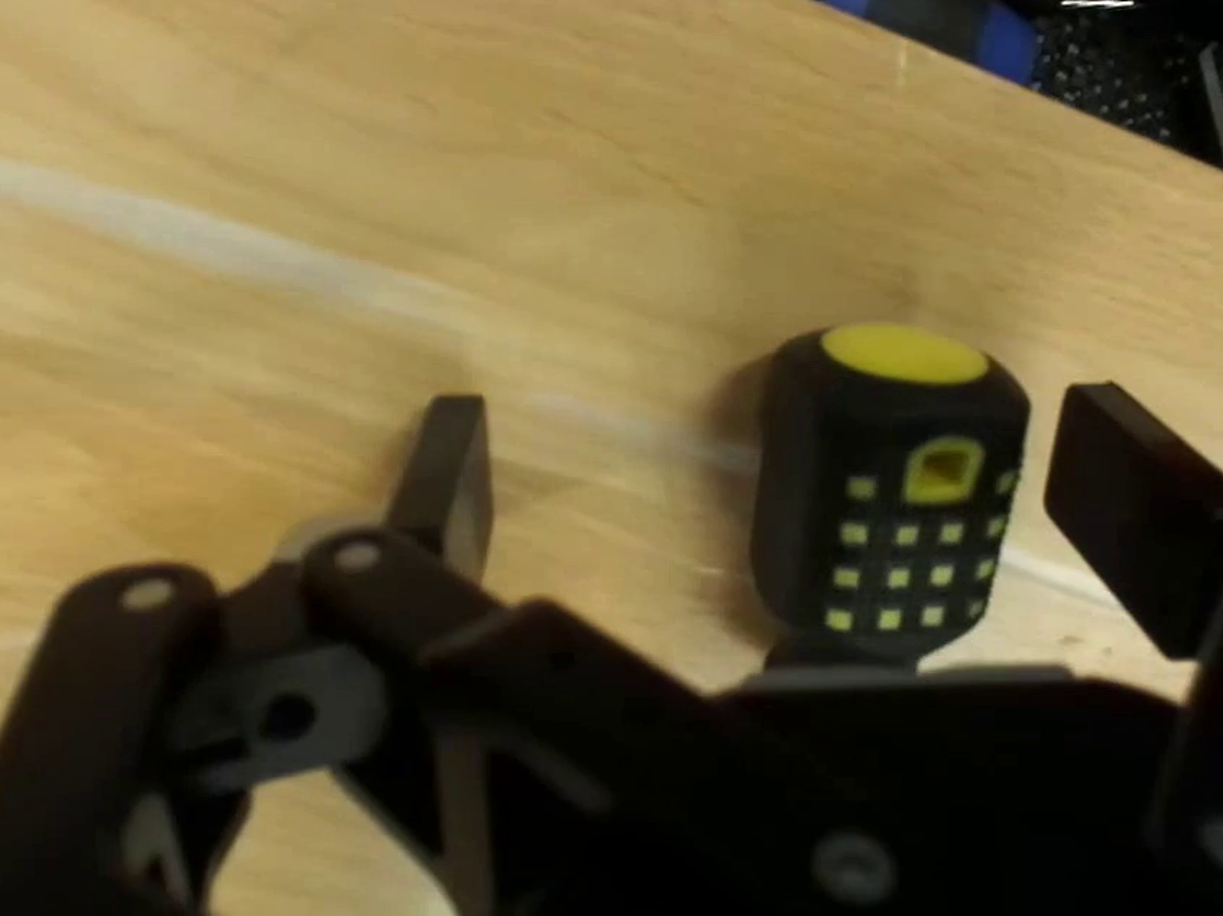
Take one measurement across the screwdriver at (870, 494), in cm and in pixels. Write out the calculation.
Real span ≈ 3.8 cm
Edges: (757, 486), (1012, 506)
Apparent span = sqrt((1012 - 757)^2 + (506 - 486)^2) = 256 px
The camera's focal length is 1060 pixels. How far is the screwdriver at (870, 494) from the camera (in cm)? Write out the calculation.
Depth = focal length * real span / apparent span = 1060 * 3.8 / 256 = 15.7 cm
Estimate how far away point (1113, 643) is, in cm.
19.9
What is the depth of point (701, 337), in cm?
17.4
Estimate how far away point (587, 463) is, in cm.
17.6
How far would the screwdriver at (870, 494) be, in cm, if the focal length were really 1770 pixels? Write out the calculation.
Depth = focal length * real span / apparent span = 1770 * 3.8 / 256 = 26.3 cm
